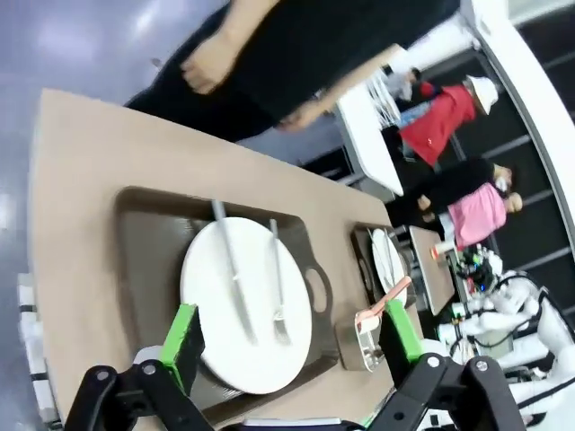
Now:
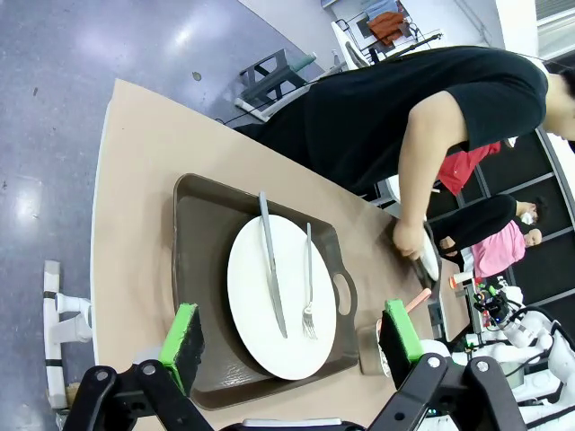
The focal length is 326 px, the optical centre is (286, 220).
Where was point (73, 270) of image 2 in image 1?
hidden
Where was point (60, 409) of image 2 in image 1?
[52, 423]
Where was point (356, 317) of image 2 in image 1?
[333, 311]
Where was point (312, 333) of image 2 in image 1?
[285, 337]
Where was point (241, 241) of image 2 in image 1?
[196, 251]
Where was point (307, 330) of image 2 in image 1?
[280, 336]
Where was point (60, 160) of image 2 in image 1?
[22, 167]
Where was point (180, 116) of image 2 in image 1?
[118, 119]
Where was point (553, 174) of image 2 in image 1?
[530, 137]
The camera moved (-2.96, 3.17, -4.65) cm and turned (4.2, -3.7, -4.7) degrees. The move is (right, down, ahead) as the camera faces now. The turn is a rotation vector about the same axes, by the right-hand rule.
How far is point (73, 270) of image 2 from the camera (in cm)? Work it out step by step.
In image 1: hidden, so can't triangulate
Depth ≈ 100.6 cm
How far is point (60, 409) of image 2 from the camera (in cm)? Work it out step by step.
In image 1: (52, 423)
Lens distortion: too large to triangulate
Depth ≈ 76.7 cm
